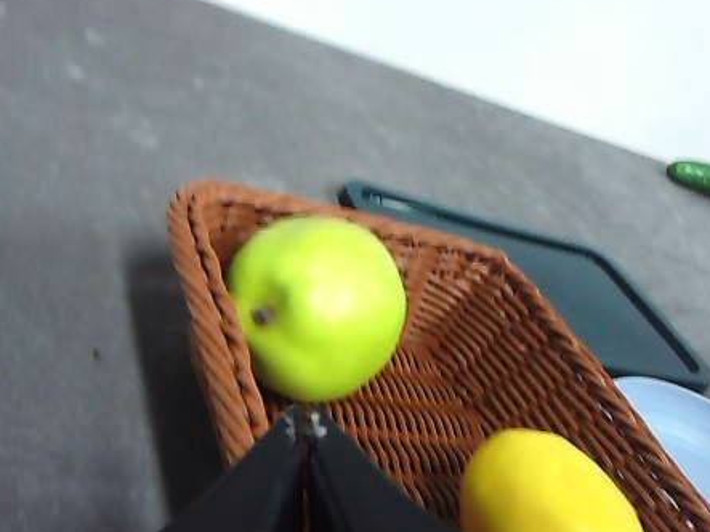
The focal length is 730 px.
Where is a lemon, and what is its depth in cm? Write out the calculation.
Pixel: (550, 502)
Edges: (459, 499), (627, 499)
Apparent span = 627 - 459 = 168 px
Real span ≈ 5.7 cm
Depth = focal length · real span / apparent span = 730 · 5.7 / 168 = 24.8 cm
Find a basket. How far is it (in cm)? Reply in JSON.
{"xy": [454, 364], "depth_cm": 37.7}
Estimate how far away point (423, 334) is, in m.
0.382
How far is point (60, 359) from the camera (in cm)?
28.1
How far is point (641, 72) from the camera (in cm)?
98.4
